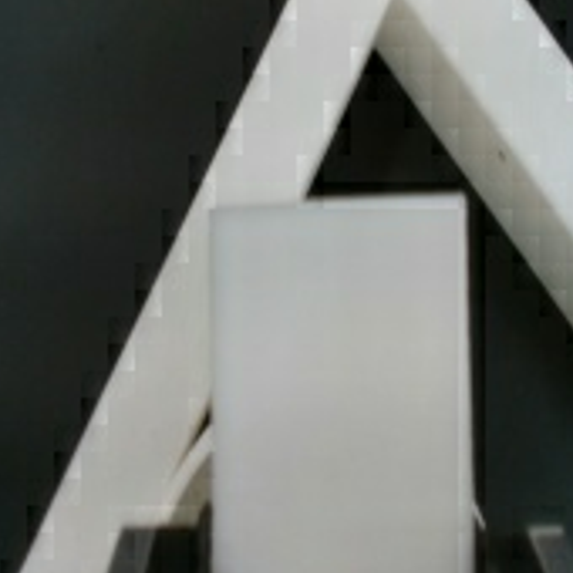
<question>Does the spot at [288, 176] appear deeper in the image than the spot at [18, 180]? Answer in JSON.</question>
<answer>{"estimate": false}</answer>
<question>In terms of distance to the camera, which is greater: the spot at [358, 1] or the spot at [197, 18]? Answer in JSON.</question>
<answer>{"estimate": "spot at [197, 18]"}</answer>
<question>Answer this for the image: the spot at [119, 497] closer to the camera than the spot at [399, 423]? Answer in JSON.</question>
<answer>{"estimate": false}</answer>
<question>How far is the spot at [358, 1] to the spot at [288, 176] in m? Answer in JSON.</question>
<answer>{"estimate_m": 0.032}</answer>
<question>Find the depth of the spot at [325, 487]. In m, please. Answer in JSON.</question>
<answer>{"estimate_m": 0.105}</answer>
